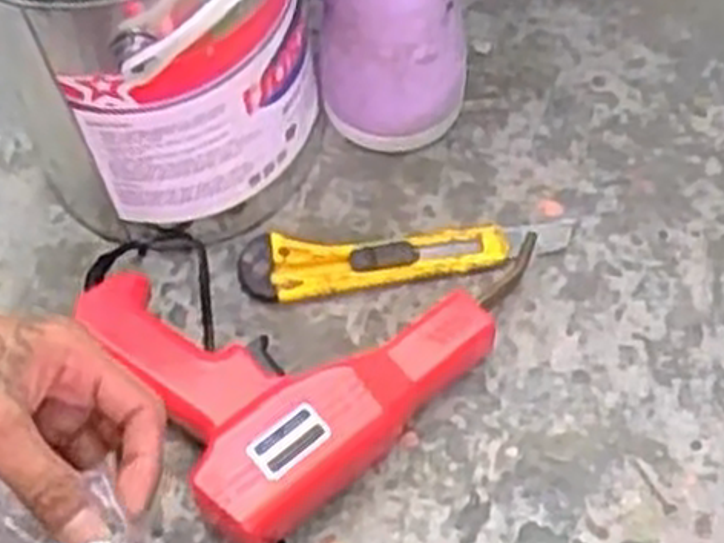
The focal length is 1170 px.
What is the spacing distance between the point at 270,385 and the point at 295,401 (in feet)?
0.05

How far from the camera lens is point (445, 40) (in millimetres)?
625

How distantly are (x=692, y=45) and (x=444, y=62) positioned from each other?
0.592ft

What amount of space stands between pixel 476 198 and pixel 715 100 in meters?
0.16

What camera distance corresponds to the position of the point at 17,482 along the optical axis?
0.47 m

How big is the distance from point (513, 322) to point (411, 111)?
0.13 m

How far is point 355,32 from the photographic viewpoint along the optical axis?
0.62 m

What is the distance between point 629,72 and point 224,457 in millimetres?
343

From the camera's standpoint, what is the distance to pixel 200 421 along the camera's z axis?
574mm

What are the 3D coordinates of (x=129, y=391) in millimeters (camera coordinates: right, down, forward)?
(-97, 49, 505)

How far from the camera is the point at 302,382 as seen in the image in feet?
1.88

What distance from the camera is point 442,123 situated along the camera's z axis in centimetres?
68.0

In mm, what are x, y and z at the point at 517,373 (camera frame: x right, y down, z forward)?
(81, 52, 616)

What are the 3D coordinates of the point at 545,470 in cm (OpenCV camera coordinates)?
(9.0, 9.6, 59.0)

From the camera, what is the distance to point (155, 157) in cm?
57.5

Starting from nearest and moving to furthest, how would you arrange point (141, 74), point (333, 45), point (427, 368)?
point (141, 74), point (427, 368), point (333, 45)

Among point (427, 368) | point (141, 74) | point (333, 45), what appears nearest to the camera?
point (141, 74)

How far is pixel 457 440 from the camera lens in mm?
599

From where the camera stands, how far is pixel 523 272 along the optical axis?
2.085 feet

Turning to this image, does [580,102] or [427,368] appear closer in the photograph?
[427,368]

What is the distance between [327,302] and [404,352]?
6.9 cm
